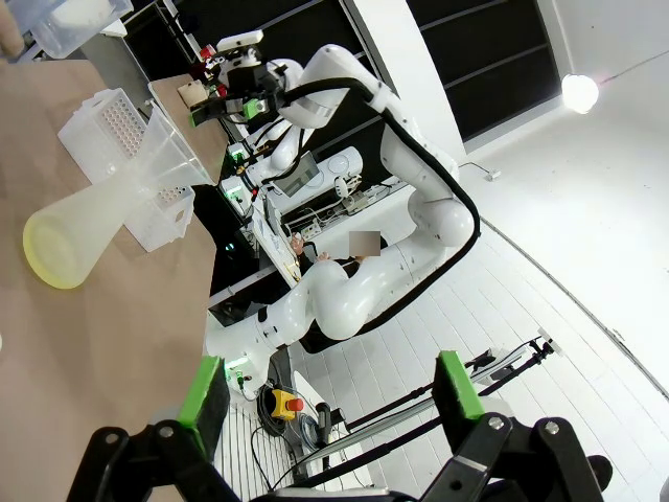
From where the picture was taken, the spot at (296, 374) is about 50.2in away.
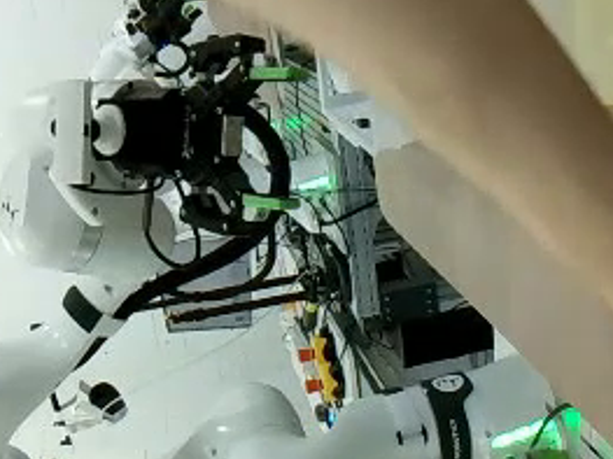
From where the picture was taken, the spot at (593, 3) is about 18.8in away.
